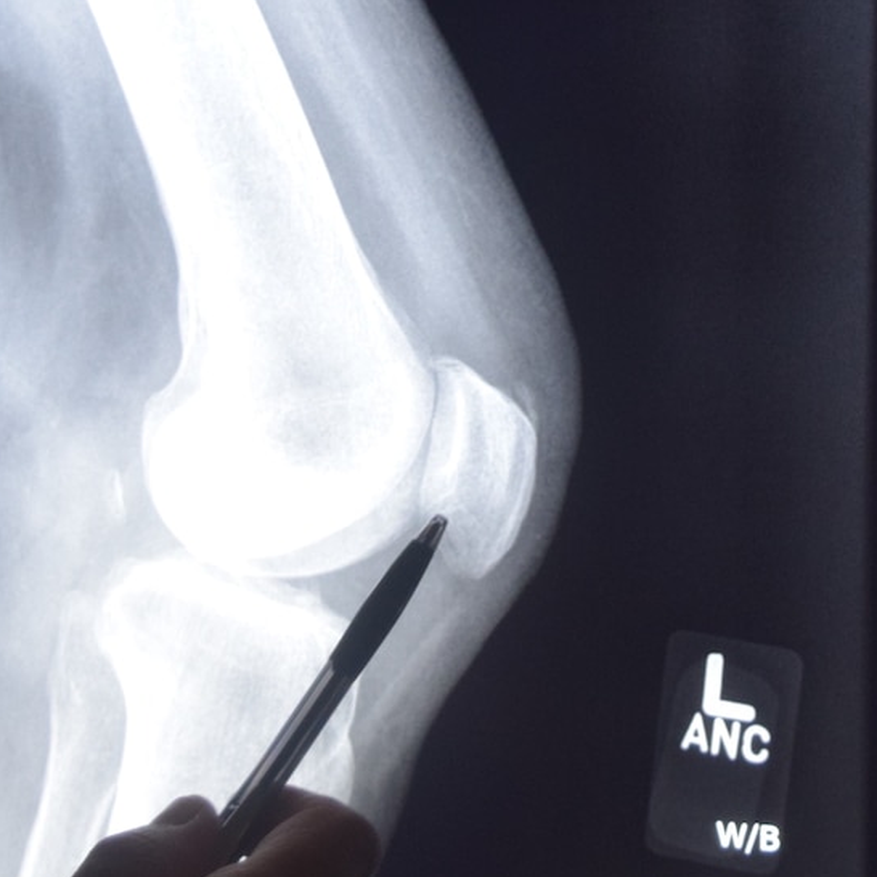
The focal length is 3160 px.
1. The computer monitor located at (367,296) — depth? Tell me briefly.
About 0.793 m.
